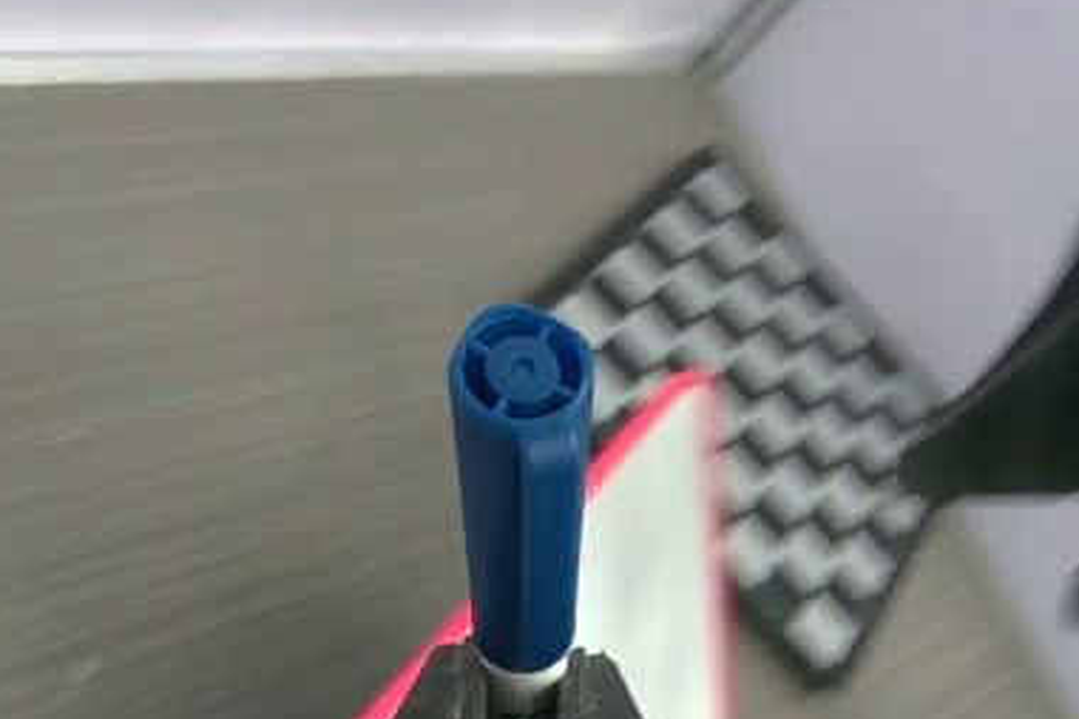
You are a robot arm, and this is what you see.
* **the blue cap - width:** 1.1 centimetres
